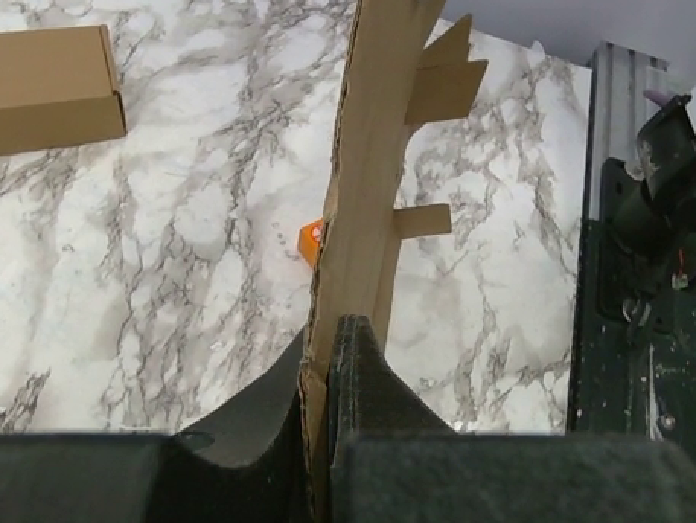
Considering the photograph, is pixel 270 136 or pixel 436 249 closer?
pixel 436 249

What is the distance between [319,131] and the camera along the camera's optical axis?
0.59 m

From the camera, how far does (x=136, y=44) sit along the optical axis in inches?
24.13

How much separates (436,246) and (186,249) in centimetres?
21.6

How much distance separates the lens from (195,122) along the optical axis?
56.9 cm

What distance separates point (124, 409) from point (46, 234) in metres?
0.16

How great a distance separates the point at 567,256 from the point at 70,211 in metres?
0.44

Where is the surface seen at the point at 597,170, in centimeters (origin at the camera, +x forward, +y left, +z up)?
(62.2, -26.5, 9.7)

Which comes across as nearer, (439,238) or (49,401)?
(49,401)

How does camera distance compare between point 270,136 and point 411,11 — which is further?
point 270,136

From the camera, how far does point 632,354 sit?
1.663 ft

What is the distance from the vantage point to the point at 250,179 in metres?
0.54

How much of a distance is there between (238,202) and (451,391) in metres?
0.24

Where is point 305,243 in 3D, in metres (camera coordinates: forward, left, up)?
(0.493, 0.035, 0.015)

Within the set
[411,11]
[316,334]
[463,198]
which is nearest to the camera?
[316,334]

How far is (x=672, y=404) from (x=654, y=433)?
0.04m

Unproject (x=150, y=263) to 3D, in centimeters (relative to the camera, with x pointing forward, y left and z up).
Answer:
(48.1, 15.8, -0.1)

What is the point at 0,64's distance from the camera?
500 millimetres

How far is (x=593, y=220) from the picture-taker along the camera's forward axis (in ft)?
1.91

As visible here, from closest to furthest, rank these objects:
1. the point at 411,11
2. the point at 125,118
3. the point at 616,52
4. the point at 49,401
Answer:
the point at 411,11, the point at 49,401, the point at 125,118, the point at 616,52

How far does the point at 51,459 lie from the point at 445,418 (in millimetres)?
441

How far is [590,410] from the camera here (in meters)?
0.47

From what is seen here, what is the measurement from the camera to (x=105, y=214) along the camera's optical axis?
19.66 inches
